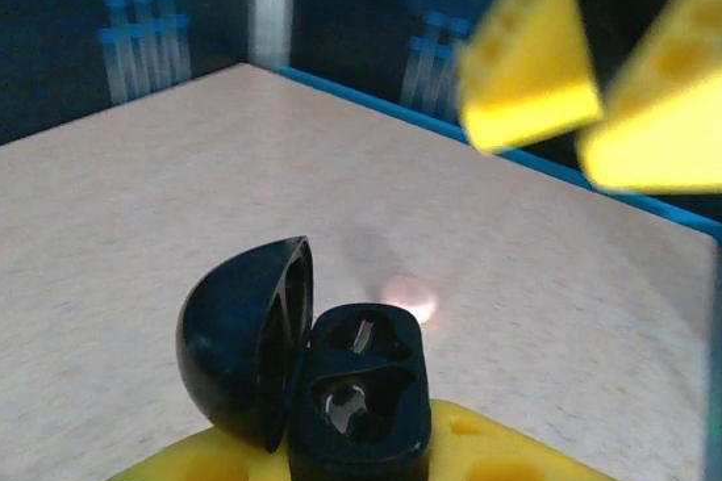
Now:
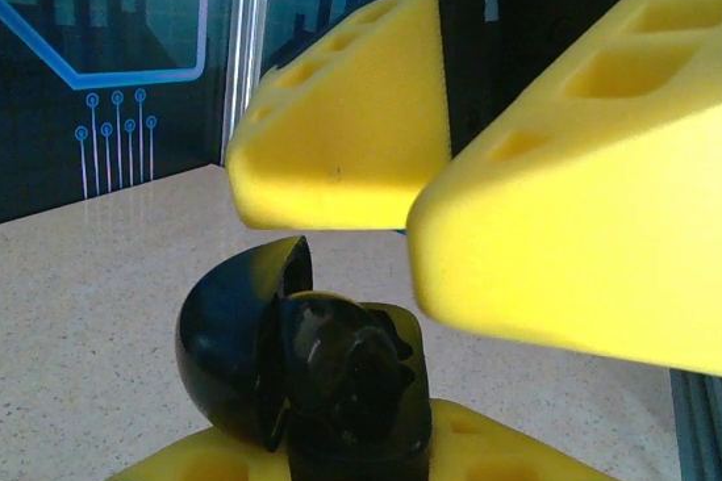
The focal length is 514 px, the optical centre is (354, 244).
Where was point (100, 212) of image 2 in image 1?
[131, 118]
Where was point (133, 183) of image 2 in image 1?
[162, 87]
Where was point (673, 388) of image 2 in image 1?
[714, 294]
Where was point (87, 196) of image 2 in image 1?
[115, 102]
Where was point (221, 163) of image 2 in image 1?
[254, 62]
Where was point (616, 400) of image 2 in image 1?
[650, 306]
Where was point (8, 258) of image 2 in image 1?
[50, 167]
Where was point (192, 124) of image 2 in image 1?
[220, 20]
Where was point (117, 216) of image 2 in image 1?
[151, 121]
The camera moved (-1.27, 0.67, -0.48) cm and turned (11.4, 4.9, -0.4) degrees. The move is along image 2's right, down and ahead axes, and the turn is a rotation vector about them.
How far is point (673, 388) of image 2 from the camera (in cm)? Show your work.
Match in image 1: (714, 294)
Lens distortion: small
Without the rotation = (714, 294) rotated by (-11.4, -4.9, 0.4) degrees = (664, 397)
Shift in x = 664 − 673 = -9 px, too small to triangulate
Estimated depth ≈ 52.7 cm
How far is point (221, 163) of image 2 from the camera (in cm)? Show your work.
Match in image 1: (254, 62)
Lens distortion: small
Without the rotation = (254, 62) rotated by (-11.4, -4.9, 0.4) degrees = (214, 168)
Shift in x = 214 − 221 = -7 px, too small to triangulate
Estimated depth ≈ 87.4 cm
